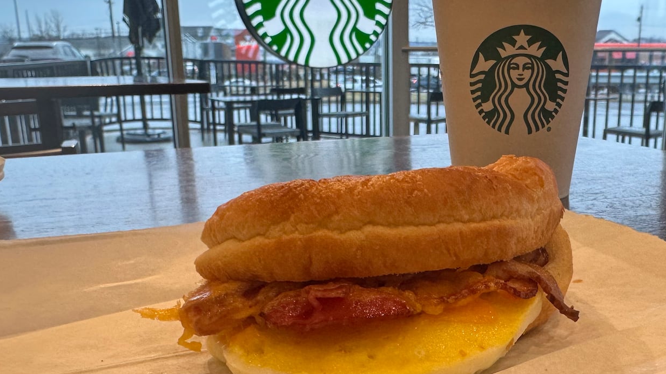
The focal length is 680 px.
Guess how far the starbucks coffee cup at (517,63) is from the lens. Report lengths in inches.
Around 13.0in.
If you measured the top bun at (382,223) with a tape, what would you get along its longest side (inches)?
Around 4.4in.
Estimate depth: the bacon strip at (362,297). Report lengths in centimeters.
Around 21.1cm.
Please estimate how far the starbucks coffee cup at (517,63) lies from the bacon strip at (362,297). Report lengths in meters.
Around 0.162m.
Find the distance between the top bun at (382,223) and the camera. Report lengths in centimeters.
Around 20.7cm.
